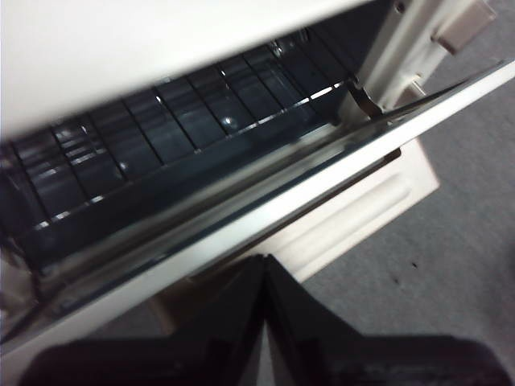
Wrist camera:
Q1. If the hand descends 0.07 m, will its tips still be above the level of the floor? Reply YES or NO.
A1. YES.

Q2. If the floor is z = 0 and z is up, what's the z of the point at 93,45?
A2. ~0.203 m.

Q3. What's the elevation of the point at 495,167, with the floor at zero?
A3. ~0.000 m.

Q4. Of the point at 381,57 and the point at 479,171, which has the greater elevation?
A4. The point at 381,57.

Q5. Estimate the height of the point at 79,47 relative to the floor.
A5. ~0.203 m.

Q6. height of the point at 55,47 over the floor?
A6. ~0.204 m.

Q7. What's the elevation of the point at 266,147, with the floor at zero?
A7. ~0.072 m.

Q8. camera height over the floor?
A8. ~0.302 m.

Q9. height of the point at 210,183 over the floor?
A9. ~0.069 m.

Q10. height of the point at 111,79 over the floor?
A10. ~0.197 m.

